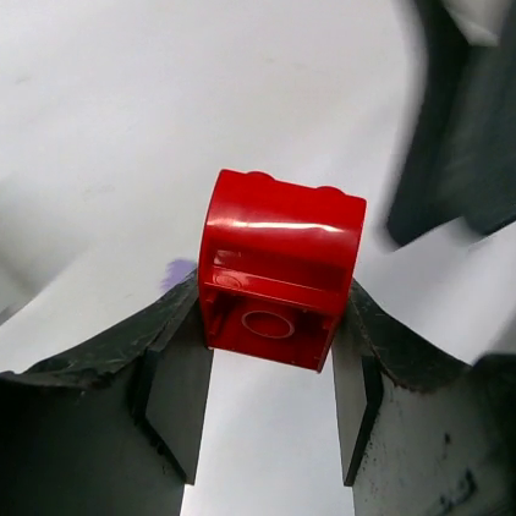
Prompt: Check whether the width of the red lego is under 80 mm. Write 1 for yes and 0 for no.
Response: 1

Prompt: How far into the scene is the red lego, counting from the camera? Answer in mm. Digits only.
Response: 98

